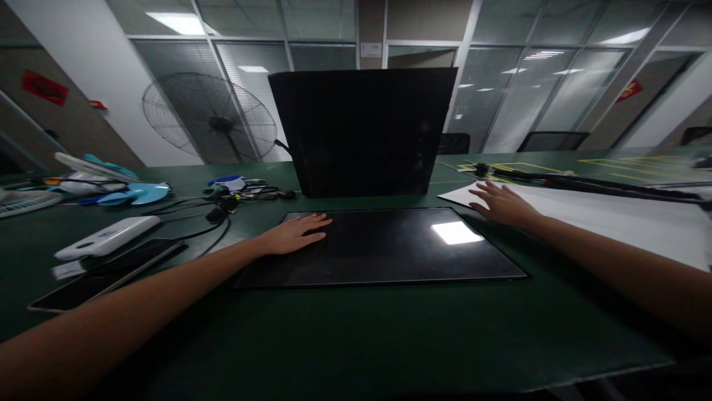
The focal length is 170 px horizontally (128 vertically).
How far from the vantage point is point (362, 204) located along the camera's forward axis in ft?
1.73

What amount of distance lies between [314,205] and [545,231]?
525 mm

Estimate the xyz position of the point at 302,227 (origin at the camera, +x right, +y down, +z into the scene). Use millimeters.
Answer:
(-121, 79, 367)

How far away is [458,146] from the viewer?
1.97 m

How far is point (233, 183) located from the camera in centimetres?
65.4

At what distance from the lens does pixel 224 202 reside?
0.56m

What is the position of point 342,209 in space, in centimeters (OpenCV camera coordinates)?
(-4.9, 3.9, 50.3)

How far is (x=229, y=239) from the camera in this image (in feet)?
1.34

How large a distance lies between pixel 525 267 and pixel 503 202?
0.18 metres

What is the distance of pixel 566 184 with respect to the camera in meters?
0.63

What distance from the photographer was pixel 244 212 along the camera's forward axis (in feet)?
1.73

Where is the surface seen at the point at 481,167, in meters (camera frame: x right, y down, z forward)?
(0.565, -0.200, 0.808)

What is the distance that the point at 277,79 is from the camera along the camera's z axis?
0.38 m

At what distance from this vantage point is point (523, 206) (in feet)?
1.22
